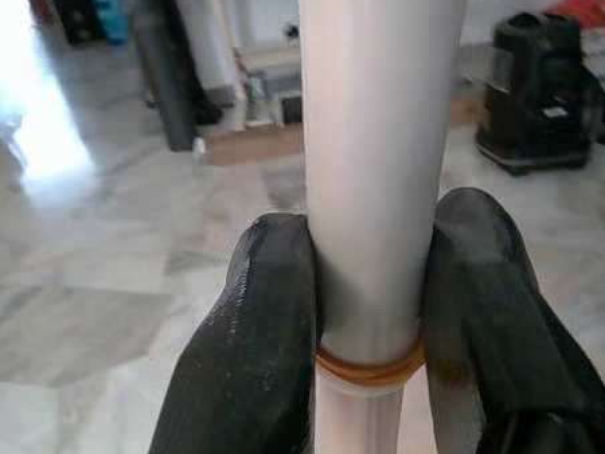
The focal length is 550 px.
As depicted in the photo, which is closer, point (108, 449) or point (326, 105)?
point (326, 105)

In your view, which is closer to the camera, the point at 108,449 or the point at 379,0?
the point at 379,0

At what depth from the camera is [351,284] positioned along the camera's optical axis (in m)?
0.09

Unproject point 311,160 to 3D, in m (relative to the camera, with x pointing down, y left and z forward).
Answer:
(-0.010, -0.001, 0.080)

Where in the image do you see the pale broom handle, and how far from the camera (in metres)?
[373, 155], 0.073 metres

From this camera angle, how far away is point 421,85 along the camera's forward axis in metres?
0.07

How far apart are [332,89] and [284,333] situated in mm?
32

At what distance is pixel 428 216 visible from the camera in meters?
0.08

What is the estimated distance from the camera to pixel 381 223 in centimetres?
7.9

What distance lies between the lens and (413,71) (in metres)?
0.07

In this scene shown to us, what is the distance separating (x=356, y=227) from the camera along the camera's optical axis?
8.0 cm

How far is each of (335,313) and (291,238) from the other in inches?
0.67

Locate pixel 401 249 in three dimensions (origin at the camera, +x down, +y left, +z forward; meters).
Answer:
(0.003, -0.015, 0.083)

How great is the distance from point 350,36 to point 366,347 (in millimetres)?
53

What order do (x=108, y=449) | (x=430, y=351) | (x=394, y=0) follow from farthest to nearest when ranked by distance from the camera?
(x=108, y=449) > (x=430, y=351) > (x=394, y=0)

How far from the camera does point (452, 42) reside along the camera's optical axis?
0.227 feet

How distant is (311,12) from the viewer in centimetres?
6.8

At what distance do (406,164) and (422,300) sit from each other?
0.03 metres
